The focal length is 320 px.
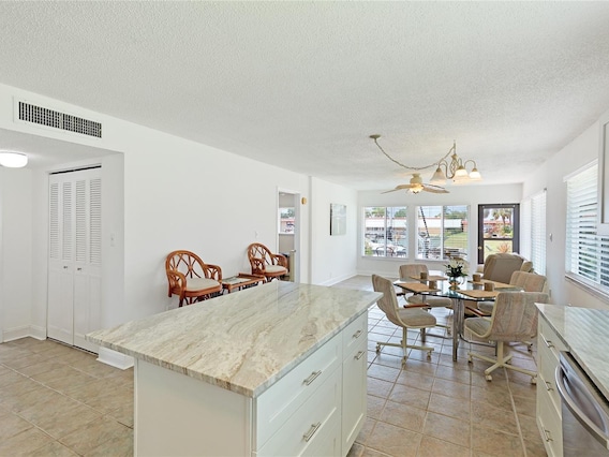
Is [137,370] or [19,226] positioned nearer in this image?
[137,370]

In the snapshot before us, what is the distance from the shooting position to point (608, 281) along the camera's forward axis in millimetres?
3020

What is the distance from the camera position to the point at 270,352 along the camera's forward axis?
1.29m

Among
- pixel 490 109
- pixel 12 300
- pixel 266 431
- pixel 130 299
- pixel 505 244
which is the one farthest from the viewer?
pixel 505 244

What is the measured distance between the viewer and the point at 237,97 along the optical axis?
259 cm

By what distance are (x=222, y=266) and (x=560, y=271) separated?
179 inches

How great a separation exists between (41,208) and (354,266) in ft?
22.8

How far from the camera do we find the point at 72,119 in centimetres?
281

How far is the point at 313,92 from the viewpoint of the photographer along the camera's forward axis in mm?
2484

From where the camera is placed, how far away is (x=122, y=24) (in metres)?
1.67

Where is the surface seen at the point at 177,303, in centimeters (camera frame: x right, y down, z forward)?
(-149, 88, 378)

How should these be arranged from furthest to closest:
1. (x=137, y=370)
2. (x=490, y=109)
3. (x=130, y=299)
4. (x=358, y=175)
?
(x=358, y=175)
(x=130, y=299)
(x=490, y=109)
(x=137, y=370)

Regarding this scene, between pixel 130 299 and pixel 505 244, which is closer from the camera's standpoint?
pixel 130 299

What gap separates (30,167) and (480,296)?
5402mm

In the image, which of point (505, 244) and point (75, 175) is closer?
point (75, 175)

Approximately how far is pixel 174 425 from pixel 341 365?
0.84m

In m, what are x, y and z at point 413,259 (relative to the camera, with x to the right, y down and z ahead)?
(2.87, 0.81, 8.41)

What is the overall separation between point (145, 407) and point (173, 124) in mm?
2769

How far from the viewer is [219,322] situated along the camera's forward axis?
1701 millimetres

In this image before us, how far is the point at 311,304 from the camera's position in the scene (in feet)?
6.82

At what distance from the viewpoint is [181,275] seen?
11.2ft

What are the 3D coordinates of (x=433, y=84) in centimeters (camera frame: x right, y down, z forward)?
(94, -105, 232)

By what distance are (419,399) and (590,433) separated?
1.62m
